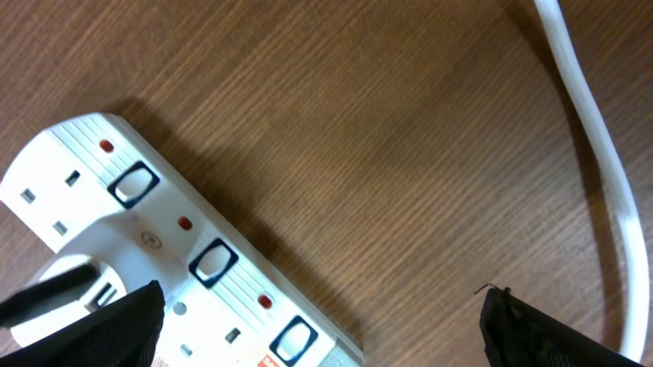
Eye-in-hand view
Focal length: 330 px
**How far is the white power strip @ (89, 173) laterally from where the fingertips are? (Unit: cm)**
11.3 centimeters to the left.

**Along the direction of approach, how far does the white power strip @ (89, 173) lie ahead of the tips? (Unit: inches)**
2.8 inches more.

